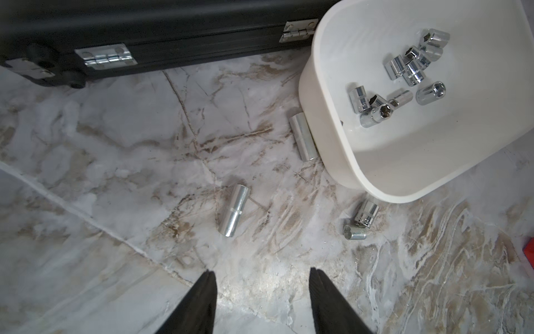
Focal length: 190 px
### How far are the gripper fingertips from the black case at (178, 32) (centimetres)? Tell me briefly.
Measured from the fingertips, the black case at (178, 32) is 17 cm away.

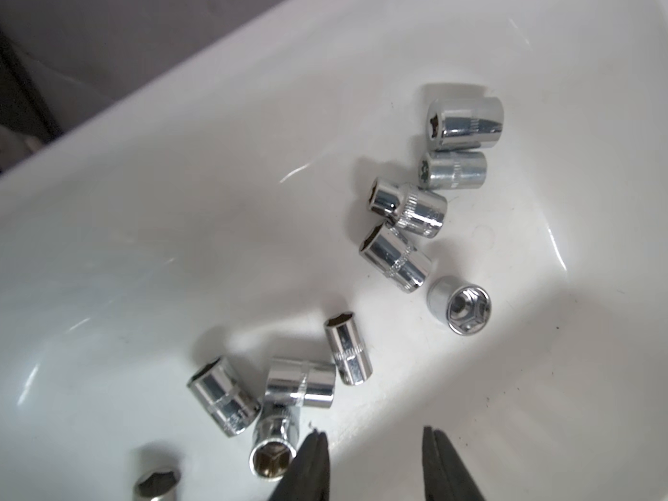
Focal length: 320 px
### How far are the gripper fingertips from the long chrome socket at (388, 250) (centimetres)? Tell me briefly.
Measured from the fingertips, the long chrome socket at (388, 250) is 6 cm away.

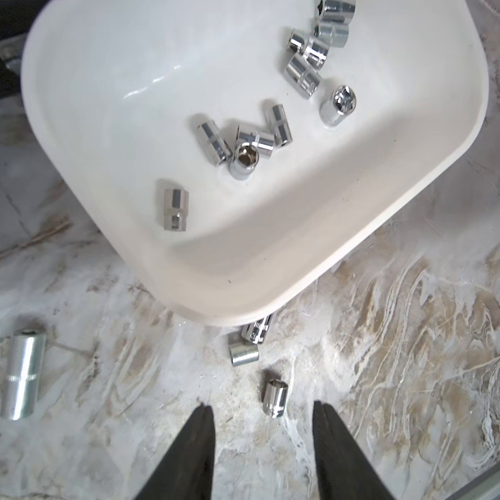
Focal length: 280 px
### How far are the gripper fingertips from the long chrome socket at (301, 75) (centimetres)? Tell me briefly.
Measured from the fingertips, the long chrome socket at (301, 75) is 20 cm away.

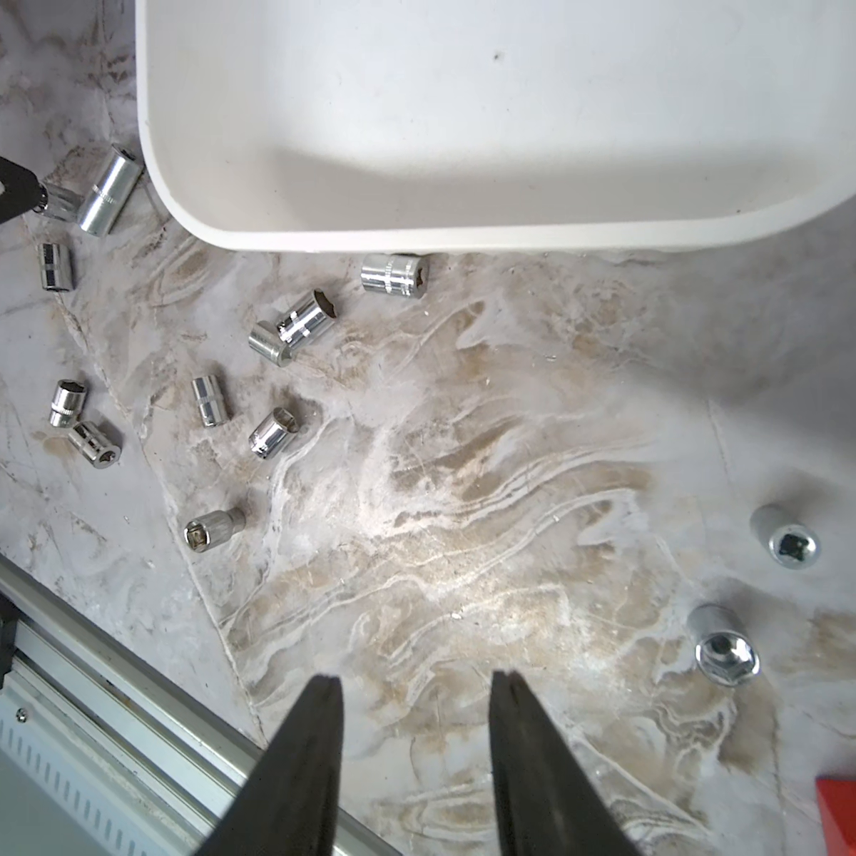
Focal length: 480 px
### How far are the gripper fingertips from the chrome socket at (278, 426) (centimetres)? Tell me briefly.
Measured from the fingertips, the chrome socket at (278, 426) is 16 cm away.

